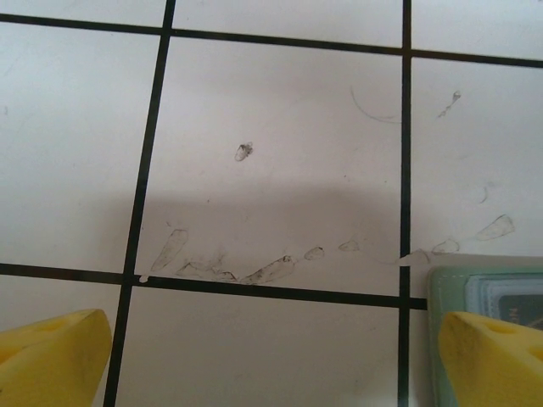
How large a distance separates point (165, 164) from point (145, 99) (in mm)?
29

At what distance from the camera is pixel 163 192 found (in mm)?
126

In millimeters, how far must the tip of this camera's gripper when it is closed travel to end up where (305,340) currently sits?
29

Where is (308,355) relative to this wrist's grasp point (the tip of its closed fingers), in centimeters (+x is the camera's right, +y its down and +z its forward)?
(1.2, 1.8, 2.2)

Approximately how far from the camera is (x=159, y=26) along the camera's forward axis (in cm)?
13.8

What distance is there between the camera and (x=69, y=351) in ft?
0.251

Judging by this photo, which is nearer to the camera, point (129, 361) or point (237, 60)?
point (129, 361)

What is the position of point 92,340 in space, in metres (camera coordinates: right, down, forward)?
(-0.046, 0.035, 0.086)

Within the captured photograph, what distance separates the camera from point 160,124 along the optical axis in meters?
0.130

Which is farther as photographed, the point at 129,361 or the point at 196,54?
the point at 196,54

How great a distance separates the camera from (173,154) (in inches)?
5.04

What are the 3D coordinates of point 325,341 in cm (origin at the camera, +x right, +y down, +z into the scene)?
(1.9, 4.8, 11.7)

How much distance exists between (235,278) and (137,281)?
35 mm

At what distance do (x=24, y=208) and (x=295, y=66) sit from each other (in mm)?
118

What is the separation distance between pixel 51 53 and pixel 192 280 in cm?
10.8

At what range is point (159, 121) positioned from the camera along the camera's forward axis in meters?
0.130

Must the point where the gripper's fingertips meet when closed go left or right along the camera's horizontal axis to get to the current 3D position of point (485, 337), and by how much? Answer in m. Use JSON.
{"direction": "right", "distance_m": 0.048}

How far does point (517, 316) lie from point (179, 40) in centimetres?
16.3

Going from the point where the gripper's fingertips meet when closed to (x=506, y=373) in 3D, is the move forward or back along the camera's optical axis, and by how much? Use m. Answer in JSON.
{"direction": "back", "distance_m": 0.025}

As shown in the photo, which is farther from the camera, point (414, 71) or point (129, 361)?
point (414, 71)

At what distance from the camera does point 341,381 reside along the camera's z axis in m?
0.115

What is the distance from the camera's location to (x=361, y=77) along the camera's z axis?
5.32 inches

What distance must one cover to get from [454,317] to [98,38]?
162mm

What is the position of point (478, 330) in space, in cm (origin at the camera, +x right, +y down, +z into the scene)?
(4.9, 3.0, 7.9)

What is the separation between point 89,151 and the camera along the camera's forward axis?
0.128 meters
